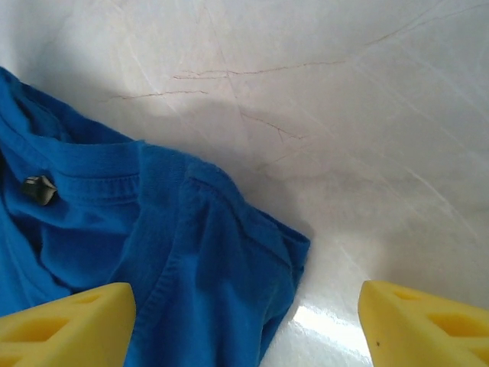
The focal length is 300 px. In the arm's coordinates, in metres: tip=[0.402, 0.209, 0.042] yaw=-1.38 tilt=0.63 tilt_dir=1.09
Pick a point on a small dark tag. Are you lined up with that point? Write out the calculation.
Small dark tag: pixel (38, 189)
Going straight down, the gripper lands at: (250, 293)
Offset right in the picture ≈ -0.113 m
Offset up in the picture ≈ 0.029 m
Picture right, in the arm's axes = (cos(yaw), sin(yaw)) = (cos(-1.38), sin(-1.38)) = (0.190, -0.982)
Picture up, in the arm's axes = (-sin(yaw), cos(yaw)) = (0.982, 0.190)
Move = offset right * picture right + offset up * picture up = -0.113 * (0.190, -0.982) + 0.029 * (0.982, 0.190) = (0.007, 0.116) m
New position = tip + move = (0.402, 0.209) + (0.007, 0.116) = (0.409, 0.325) m
Length of the move = sqrt(0.007^2 + 0.116^2) = 0.116 m
Lined up (within 0.02 m)? 0.116 >= 0.02, so no
